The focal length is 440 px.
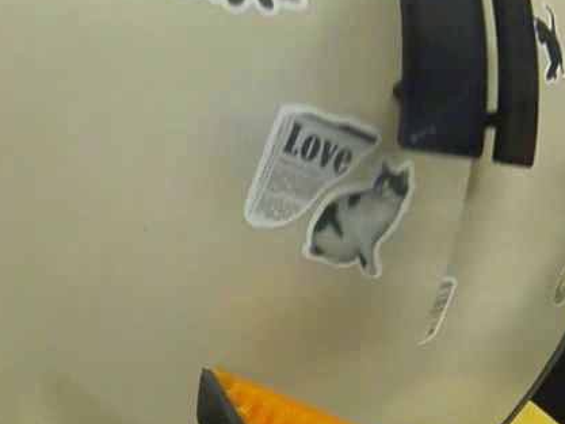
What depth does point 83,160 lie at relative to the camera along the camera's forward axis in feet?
0.48

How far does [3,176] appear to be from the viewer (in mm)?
140

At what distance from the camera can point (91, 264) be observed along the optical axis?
0.16m

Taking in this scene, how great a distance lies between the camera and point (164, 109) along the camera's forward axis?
14.7cm

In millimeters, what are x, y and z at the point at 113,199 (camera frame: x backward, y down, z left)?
(-153, -5, 63)

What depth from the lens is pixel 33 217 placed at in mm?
148

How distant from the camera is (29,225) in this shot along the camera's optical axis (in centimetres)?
14.8

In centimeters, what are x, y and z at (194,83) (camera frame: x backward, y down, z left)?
(-14.7, -5.2, 3.0)

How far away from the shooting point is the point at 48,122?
0.14 meters

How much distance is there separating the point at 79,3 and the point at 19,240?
111 mm

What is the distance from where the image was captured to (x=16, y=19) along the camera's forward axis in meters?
0.12

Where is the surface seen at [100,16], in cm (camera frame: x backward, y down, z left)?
(-13.3, -8.2, 6.1)

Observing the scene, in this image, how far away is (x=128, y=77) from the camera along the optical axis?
0.14 meters
